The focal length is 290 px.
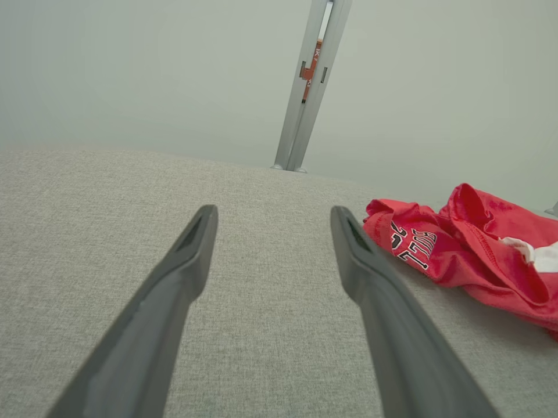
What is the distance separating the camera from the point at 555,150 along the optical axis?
85.4cm

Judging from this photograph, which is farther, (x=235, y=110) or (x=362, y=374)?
(x=235, y=110)

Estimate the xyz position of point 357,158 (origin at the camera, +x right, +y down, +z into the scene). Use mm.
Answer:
(212, -140, 780)

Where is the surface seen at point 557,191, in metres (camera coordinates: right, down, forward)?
(0.933, -0.057, 0.955)

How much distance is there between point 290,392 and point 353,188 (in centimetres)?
31.7

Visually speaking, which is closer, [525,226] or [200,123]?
[525,226]

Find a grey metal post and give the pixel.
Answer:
[317,94]

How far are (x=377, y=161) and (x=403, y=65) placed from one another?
244 mm

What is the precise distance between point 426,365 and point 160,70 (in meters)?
0.69

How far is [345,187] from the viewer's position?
1.430ft

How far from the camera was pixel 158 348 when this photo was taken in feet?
0.20

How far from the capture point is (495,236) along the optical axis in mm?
265

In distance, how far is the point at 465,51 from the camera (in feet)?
2.15

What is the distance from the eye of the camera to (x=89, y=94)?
0.59 meters

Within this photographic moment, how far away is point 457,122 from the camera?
2.484ft

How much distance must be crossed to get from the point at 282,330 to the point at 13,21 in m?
0.75

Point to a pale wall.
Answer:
[68, 76]

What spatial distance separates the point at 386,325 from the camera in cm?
6.8

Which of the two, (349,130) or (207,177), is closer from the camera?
(207,177)
